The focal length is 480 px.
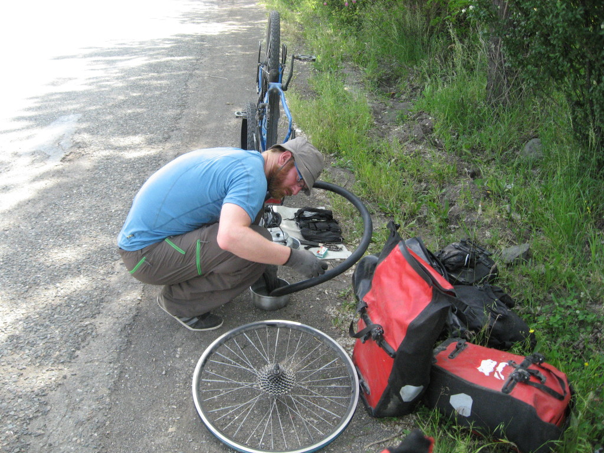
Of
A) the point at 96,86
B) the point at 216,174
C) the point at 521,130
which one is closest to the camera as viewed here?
the point at 216,174

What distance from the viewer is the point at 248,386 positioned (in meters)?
2.68

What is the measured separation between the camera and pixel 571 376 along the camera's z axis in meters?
2.53

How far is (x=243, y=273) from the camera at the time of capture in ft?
9.68

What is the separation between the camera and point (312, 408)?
2.60 meters

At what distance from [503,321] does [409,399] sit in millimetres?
829

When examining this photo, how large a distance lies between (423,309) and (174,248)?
1485 millimetres

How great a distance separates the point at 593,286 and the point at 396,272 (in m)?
1.40

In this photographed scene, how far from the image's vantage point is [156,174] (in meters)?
2.97

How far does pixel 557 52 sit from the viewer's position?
11.8 feet

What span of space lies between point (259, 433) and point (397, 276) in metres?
1.08

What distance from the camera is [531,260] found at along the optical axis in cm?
335

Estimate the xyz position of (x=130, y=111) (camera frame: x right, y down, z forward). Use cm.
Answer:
(-225, -150, 624)

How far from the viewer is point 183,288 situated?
9.88ft

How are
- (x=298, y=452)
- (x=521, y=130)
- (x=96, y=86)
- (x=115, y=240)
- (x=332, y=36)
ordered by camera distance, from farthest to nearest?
(x=332, y=36) → (x=96, y=86) → (x=521, y=130) → (x=115, y=240) → (x=298, y=452)

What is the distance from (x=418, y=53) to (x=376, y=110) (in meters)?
1.49

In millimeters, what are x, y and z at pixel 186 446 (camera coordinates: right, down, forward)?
(-571, 1088, 2365)

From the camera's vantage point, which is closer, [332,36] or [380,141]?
[380,141]

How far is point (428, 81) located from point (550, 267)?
137 inches

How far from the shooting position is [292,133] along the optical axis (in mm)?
4301

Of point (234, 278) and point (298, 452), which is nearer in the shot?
point (298, 452)

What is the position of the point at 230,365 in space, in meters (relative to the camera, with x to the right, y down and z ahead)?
(-0.42, 0.81, 2.79)

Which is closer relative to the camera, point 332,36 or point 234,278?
point 234,278
